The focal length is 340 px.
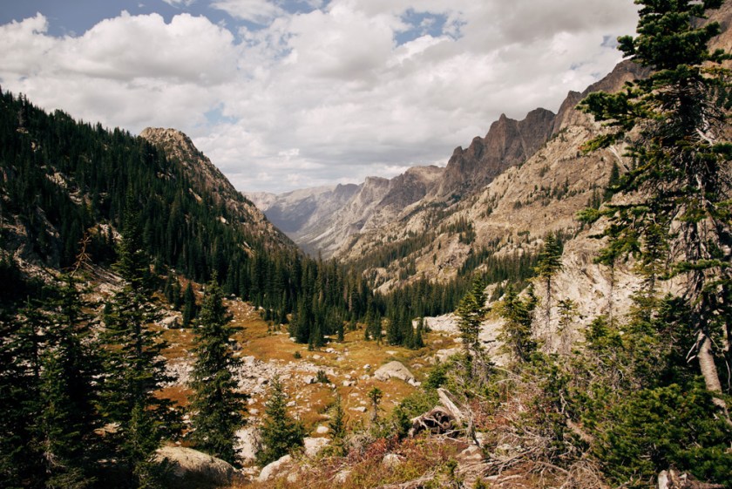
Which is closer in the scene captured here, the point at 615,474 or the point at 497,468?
the point at 615,474

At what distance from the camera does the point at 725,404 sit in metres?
8.22

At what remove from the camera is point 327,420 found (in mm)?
41875

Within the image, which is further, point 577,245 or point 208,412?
point 577,245

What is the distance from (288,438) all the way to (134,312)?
1493cm

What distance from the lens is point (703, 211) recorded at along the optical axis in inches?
344

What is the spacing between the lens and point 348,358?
71062 mm

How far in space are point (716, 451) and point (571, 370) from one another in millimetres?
7174

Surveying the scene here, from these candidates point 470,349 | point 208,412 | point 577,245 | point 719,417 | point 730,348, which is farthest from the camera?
point 577,245

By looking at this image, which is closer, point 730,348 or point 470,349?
point 730,348

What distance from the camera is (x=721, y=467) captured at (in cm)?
691

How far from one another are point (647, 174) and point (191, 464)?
26.9 meters

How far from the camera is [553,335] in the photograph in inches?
1656

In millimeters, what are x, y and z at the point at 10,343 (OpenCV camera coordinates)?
(-16089, 4501, 15539)

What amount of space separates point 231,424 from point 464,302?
82.5 feet

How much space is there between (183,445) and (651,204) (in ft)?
131

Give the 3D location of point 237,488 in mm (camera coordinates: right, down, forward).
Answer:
(-7150, 13573, 19078)

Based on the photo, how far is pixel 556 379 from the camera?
1084cm

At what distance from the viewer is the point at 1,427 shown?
14344 mm

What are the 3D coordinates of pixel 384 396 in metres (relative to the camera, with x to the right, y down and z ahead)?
(2.74, 22.15, 50.09)

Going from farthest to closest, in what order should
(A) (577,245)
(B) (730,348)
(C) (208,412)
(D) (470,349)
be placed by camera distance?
1. (A) (577,245)
2. (D) (470,349)
3. (C) (208,412)
4. (B) (730,348)

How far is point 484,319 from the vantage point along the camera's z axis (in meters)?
38.1

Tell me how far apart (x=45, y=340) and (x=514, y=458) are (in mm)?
21711
